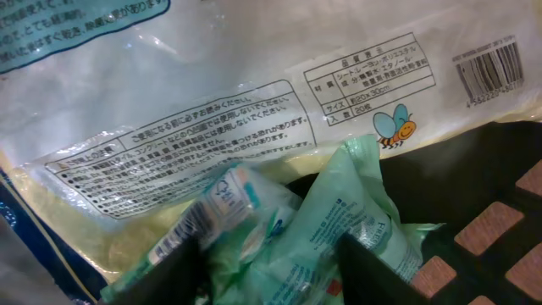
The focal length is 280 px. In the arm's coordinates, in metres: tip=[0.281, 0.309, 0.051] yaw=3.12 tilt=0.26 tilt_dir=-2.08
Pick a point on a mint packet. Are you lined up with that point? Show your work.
Mint packet: at (241, 212)
Where the gripper would land: (269, 250)
Error right in the picture: about -0.009 m
Error up in the picture: about 0.019 m
Picture right, in the arm's axes = (cos(yaw), sin(yaw)) = (cos(3.12), sin(3.12)) = (-1.000, 0.022)
Picture up, in the arm's axes = (-sin(yaw), cos(yaw)) = (-0.022, -1.000)
Move = error right * picture right + error up * picture up = -0.009 * (-1.000, 0.022) + 0.019 * (-0.022, -1.000) = (0.009, -0.019) m
Target = tip + move = (0.281, 0.309) + (0.009, -0.019) = (0.290, 0.290) m
Length of the move = sqrt(0.009^2 + (-0.019)^2) = 0.021 m
Lined up (within 0.02 m)? 0.021 >= 0.02, so no
